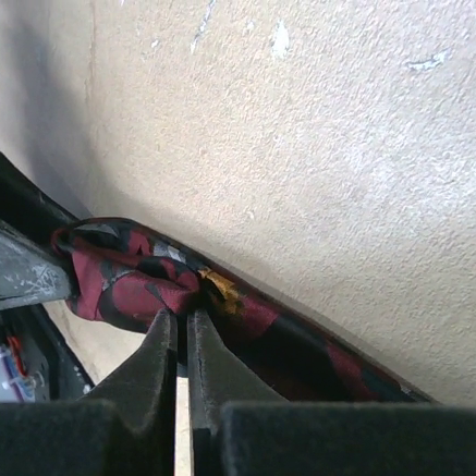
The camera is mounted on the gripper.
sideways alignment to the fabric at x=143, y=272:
left: 1.4 centimetres
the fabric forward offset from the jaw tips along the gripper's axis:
2.0 centimetres
